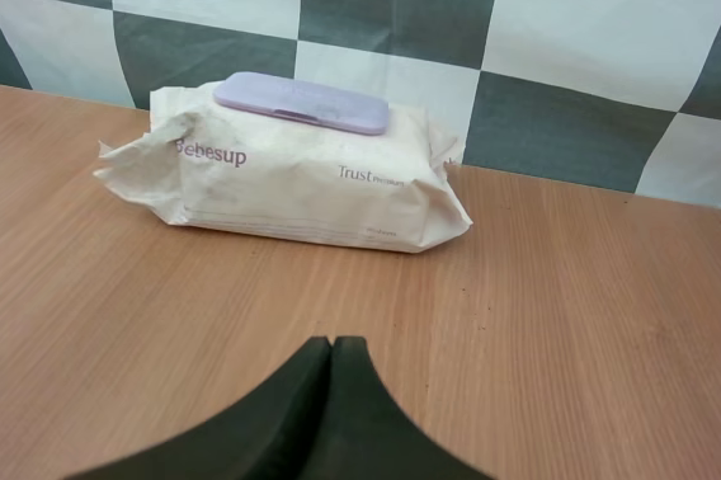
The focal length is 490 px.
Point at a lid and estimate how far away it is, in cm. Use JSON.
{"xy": [301, 102], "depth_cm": 31.1}
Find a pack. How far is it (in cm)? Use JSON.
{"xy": [293, 182], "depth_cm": 29.6}
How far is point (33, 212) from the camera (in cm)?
31.9
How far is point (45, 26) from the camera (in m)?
0.437
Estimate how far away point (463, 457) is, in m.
0.222
